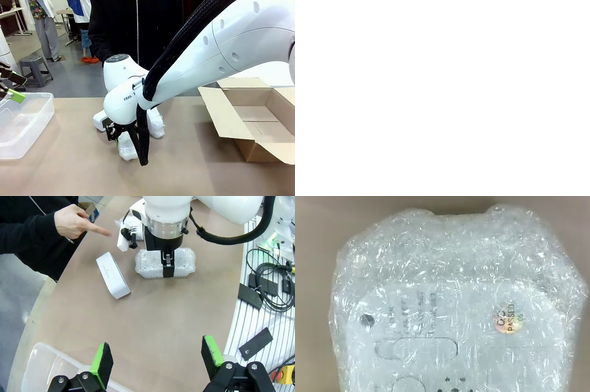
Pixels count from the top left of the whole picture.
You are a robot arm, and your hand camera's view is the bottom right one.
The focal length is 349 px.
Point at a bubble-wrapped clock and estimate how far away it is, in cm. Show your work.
Pixel: (454, 381)
Opposite edges: (339, 377), (569, 380)
Apparent span = sqrt((569 - 339)^2 + (380 - 377)^2) = 230 px
Actual span ≈ 7.1 cm
Depth = focal length * actual span / apparent span = 349 * 7.1 / 230 = 10.8 cm
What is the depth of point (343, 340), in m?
0.100
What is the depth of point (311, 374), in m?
0.169
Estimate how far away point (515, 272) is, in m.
0.093
